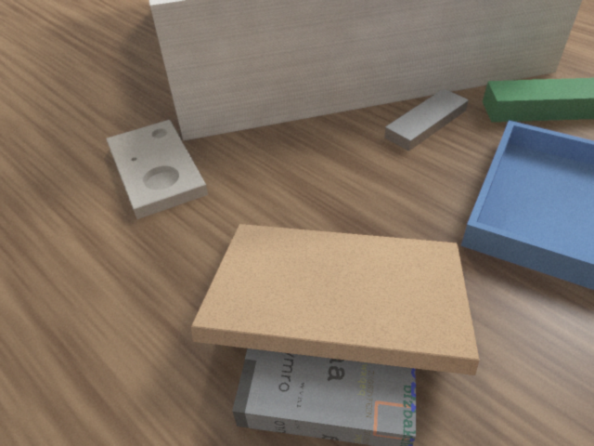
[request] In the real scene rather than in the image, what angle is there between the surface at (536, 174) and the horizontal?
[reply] Around 0 degrees.
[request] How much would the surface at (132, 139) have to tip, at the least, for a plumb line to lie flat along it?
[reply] Around 90 degrees.
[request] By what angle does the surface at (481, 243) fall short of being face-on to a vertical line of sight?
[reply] Around 90 degrees.
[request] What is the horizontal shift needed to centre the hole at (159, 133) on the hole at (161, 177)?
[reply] Around 5.2 cm.
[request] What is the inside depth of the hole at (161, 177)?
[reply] Around 0.6 cm.
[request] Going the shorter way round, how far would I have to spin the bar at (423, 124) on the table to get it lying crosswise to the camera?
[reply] Around 43 degrees.
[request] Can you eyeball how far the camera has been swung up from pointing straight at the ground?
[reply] Around 44 degrees.
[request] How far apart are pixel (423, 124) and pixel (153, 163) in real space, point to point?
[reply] Around 20.2 cm.
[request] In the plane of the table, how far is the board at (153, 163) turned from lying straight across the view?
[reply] Around 64 degrees.
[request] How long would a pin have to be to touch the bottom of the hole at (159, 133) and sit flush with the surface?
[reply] Around 0.4 cm.
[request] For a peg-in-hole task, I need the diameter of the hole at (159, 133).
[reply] Around 1.2 cm.
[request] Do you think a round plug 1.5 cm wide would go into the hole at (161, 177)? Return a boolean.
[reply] True
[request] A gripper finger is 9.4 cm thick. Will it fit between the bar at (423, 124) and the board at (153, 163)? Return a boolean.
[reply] True
